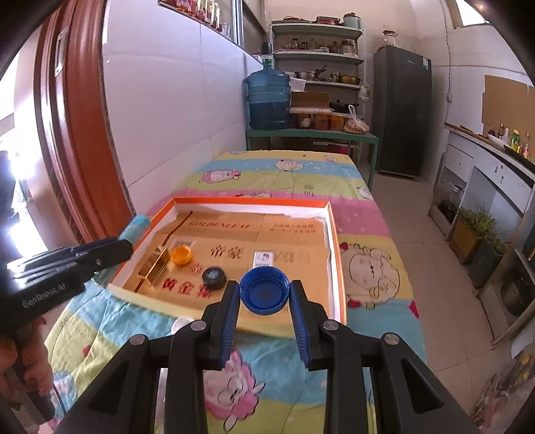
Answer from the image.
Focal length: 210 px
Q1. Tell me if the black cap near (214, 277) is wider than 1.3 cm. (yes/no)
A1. yes

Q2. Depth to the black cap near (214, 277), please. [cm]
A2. 24.2 cm

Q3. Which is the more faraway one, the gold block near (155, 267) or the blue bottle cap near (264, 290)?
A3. the gold block

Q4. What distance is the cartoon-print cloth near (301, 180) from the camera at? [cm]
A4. 50.1 cm

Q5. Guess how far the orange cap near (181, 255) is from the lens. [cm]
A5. 27.6 cm

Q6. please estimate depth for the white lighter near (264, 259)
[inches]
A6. 10.3 in

